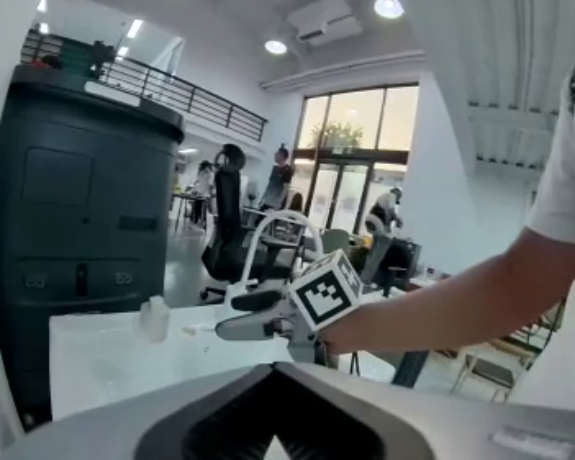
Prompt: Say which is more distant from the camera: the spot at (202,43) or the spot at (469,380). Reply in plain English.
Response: Of the spot at (202,43) and the spot at (469,380), the one sitting further away is the spot at (202,43).

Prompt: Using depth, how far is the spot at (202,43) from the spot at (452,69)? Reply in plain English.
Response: As the crow flies, the spot at (202,43) to the spot at (452,69) is 5.30 m.

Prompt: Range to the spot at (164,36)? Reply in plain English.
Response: The spot at (164,36) is at a depth of 4.16 m.

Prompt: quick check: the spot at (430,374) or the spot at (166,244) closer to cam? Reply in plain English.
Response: Of the spot at (430,374) and the spot at (166,244), the camera is closer to the spot at (166,244).

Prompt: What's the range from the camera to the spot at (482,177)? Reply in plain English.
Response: The depth of the spot at (482,177) is 3.80 m.

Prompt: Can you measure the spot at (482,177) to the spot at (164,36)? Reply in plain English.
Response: The real-world distance between the spot at (482,177) and the spot at (164,36) is approximately 6.76 m.

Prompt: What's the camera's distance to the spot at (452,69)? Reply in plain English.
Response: Along the camera's viewing axis, the spot at (452,69) is 1.86 m out.

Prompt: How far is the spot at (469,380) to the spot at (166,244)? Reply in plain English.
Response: The spot at (166,244) lies at a distance from the spot at (469,380) of about 2.89 m.

